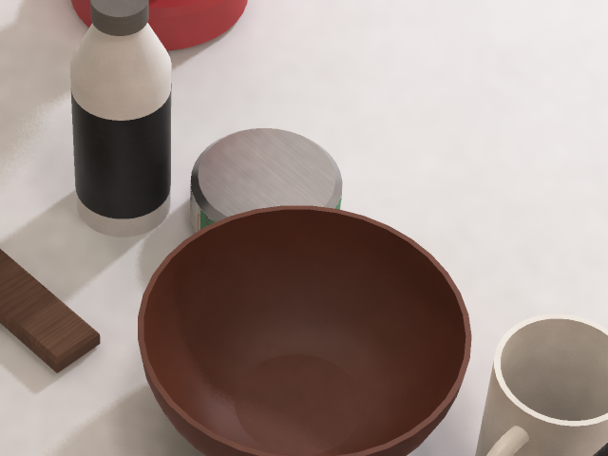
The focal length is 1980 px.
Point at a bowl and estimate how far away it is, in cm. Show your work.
Pixel: (303, 336)
Edge pixels: (138, 330), (470, 330)
Size in pixels = 470 − 138 = 332 px
True size ≈ 16.6 cm
Depth = focal length × true size ÷ size in pixels = 1980 × 16.6 ÷ 332 = 99.0 cm
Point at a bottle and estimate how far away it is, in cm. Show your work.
Pixel: (122, 121)
Edge pixels: (72, 118), (170, 118)
Size in pixels = 170 − 72 = 98 px
True size ≈ 5.3 cm
Depth = focal length × true size ÷ size in pixels = 1980 × 5.3 ÷ 98 = 107.1 cm
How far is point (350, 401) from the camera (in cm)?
104.1
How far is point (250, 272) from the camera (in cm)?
106.0
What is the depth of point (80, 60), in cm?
104.4
